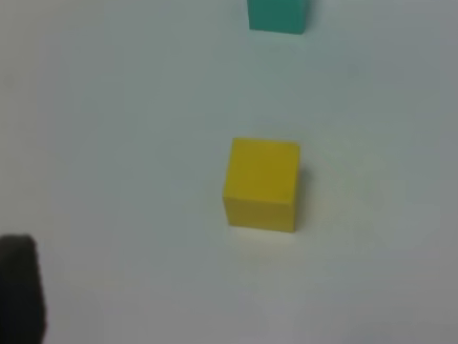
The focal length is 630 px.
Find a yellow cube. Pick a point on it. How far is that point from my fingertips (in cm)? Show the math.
Where the fingertips would meet: at (260, 262), depth ≈ 12.0 cm
Yellow cube: at (261, 185), depth ≈ 32.0 cm
Ahead = object depth - fingertip depth = 32.0 - 12.0 = 20.0 cm
Right of the fingertips ≈ 0.8 cm
Down from the fingertips ≈ 1.3 cm
Straight-line distance = √(ahead² + right² + down²) = √(20.0² + 0.8² + 1.3²) = 20.1 cm
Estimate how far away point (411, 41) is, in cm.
41.8
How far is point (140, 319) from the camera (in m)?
0.32
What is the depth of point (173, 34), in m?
0.44
